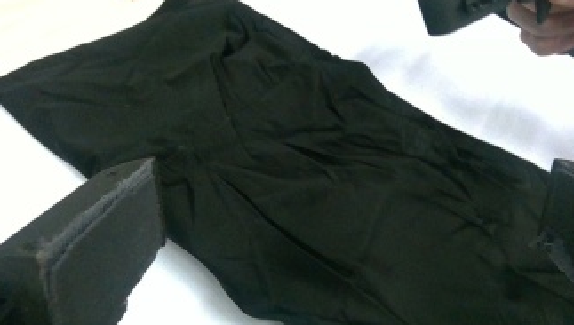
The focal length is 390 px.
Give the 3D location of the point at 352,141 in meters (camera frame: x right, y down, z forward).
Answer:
(0.043, -0.014, 0.250)

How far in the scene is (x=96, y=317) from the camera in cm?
6.7

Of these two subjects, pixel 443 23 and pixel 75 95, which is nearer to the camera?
pixel 443 23

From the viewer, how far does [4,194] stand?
0.662 feet

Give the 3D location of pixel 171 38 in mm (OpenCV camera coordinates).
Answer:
(-79, -86, 268)

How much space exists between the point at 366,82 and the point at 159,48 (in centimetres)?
14.6

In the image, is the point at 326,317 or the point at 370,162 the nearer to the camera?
the point at 326,317

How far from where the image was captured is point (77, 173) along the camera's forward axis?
0.704 feet

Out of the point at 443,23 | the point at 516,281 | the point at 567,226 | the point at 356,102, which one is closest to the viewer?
the point at 567,226

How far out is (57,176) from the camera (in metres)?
0.212

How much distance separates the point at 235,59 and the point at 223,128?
0.058 metres

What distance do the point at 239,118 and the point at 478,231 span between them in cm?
16.4

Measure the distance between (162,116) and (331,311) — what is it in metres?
0.145

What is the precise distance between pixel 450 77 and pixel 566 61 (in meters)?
0.163

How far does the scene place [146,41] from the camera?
26.4 centimetres

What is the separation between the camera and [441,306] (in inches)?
7.89

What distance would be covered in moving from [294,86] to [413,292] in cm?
14.6

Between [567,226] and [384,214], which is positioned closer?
[567,226]

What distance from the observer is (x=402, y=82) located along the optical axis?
30.7 centimetres

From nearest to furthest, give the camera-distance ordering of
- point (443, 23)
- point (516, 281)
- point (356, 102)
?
point (443, 23) < point (516, 281) < point (356, 102)

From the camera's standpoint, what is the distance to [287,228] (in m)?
0.207

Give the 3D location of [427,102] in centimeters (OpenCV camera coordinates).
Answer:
(11.2, -4.8, 29.9)

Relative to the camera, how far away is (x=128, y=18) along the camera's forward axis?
0.292 meters
